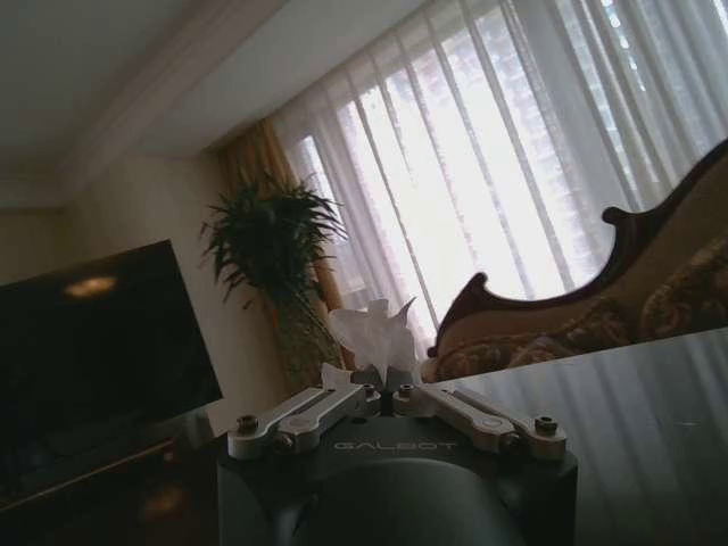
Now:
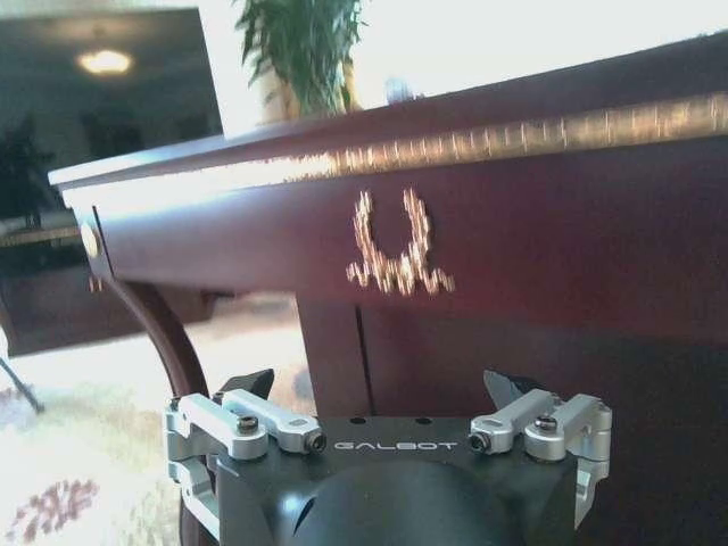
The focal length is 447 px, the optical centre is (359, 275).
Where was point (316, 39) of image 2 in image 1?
[282, 249]
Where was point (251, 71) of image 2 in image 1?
[226, 286]
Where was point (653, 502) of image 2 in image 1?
out of view
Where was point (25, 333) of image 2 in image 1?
out of view
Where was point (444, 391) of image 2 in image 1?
out of view
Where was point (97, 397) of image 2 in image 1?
out of view
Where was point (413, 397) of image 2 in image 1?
out of view
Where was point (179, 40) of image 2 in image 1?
[154, 271]
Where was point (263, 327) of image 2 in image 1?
out of view
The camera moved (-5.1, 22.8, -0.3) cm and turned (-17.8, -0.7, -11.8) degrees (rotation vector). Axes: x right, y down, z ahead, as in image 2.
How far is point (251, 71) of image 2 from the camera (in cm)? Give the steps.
In image 1: (226, 286)
Lens distortion: small
Corrected for the turn = (226, 286) rotated by (17.8, 0.7, 11.8) degrees = (241, 116)
Shift in y = 116 − 71 = 45 px
Pixels from centre = 116 − 275 = -159 px
Depth = (focal length × move down − pixels from centre × move ahead) / shift = (447 × 22.8 − (-159) × (-0.3)) / 45 = (10191.6 − 47.7) / 45 = 10143.9 / 45 = 225.4 cm
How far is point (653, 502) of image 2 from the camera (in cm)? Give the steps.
In image 1: out of view, so can't triangulate
Estimated depth ≈ 71.1 cm
